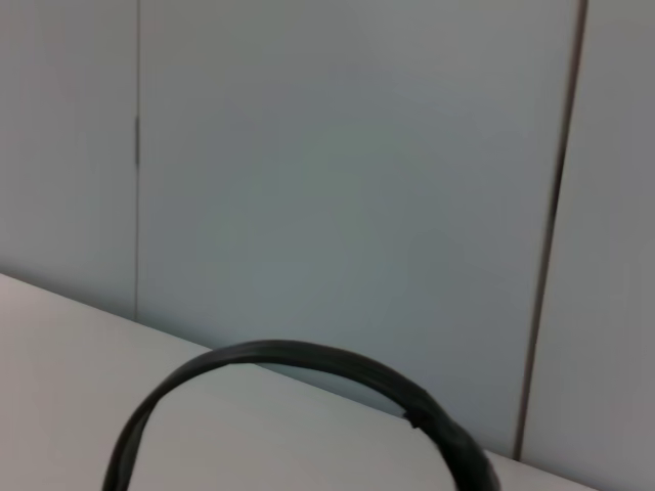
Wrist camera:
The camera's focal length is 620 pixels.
The depth at the point at (104, 267) is 651mm.
The camera sees the point at (160, 229) at a depth of 598mm.
The direct distance between the point at (260, 89) and the point at (104, 267) works out to 274mm.
